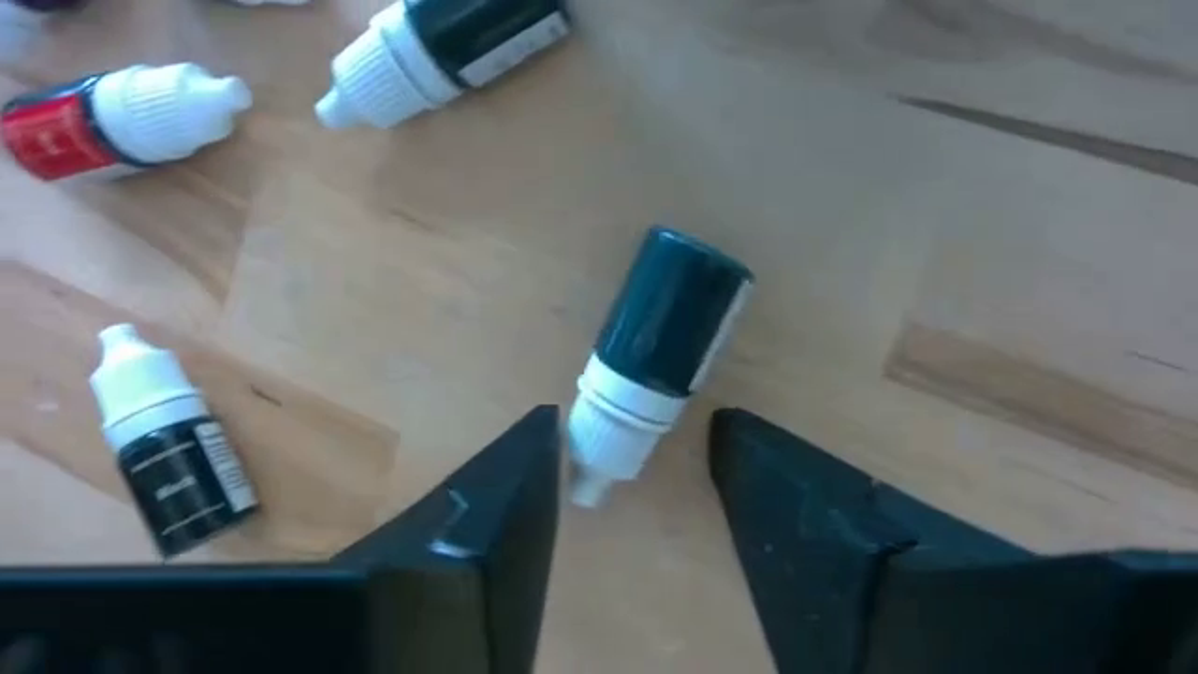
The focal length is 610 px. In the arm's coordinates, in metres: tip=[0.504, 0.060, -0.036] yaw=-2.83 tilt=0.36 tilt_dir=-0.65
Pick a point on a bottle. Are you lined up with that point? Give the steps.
Bottle: pixel (687, 287)
Where the gripper would land: (657, 440)
Gap right in the image ≈ 0.006 m
Gap up in the image ≈ 0.028 m
Image right, in the arm's axes = (cos(yaw), sin(yaw)) = (cos(-2.83), sin(-2.83)) = (-0.952, -0.307)
Image up, in the arm's axes = (-sin(yaw), cos(yaw)) = (0.307, -0.952)
Move = gap right · image right + gap up · image up = 0.006 · (-0.952, -0.307) + 0.028 · (0.307, -0.952) = (0.003, -0.028) m
Target = tip + move = (0.504, 0.060) + (0.003, -0.028) = (0.507, 0.032) m
Length of the move = √(0.003² + (-0.028)²) = 0.028 m
Lined up (within 0.02 m)? 0.028 ≥ 0.02, so no
